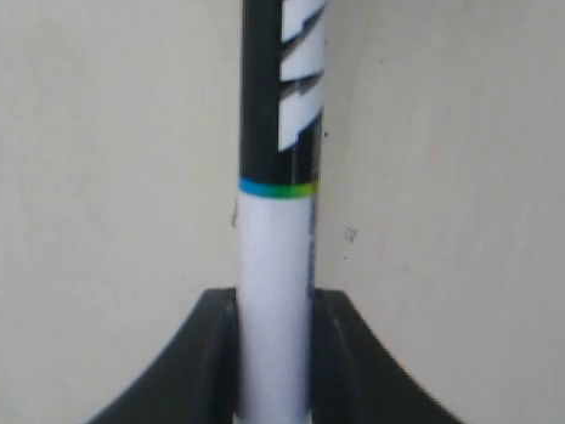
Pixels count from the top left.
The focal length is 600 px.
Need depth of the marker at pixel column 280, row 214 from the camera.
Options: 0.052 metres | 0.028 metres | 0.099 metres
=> 0.099 metres
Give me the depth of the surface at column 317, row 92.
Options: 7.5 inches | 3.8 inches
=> 3.8 inches
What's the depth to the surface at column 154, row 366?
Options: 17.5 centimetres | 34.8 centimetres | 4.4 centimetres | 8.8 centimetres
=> 8.8 centimetres
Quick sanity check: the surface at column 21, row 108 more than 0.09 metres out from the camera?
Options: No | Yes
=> Yes
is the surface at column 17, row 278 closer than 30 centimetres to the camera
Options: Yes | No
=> Yes
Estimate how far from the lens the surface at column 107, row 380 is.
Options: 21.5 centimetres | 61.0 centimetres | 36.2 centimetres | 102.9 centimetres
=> 21.5 centimetres
